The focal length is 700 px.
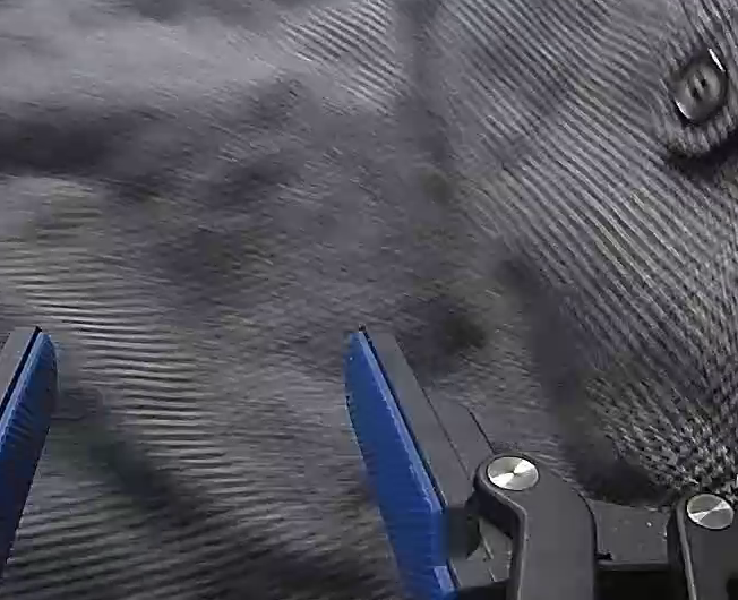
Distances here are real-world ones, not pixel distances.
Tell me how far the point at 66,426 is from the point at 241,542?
0.140 ft

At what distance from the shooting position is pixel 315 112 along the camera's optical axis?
0.188 m

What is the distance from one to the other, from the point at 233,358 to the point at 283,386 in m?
0.013

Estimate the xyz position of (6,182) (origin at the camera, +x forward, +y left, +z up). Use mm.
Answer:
(156, 90, 27)

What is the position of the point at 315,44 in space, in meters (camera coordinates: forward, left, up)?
(0.197, 0.015, 0.075)

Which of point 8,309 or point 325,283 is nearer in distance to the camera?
point 8,309

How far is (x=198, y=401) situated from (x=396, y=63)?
0.390 feet

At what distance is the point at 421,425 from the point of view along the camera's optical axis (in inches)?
3.60

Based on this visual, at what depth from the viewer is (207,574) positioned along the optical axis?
0.124 metres

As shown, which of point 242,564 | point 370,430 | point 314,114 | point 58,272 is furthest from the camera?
point 314,114

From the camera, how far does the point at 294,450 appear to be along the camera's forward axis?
0.469ft

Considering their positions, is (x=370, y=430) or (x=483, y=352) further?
(x=483, y=352)

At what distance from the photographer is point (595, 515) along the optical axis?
0.260ft

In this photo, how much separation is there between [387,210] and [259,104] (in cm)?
4.6

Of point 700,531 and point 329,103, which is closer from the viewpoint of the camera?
point 700,531

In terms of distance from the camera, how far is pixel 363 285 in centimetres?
16.7

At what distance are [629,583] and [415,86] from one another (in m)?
0.161

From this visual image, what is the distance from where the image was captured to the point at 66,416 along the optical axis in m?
0.133

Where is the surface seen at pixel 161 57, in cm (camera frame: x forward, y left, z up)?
(18.5, 5.9, 6.9)

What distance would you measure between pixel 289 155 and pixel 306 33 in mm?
45

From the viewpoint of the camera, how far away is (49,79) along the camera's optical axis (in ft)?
0.568

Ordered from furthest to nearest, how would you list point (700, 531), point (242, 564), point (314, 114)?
point (314, 114)
point (242, 564)
point (700, 531)

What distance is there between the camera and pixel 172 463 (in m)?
0.135
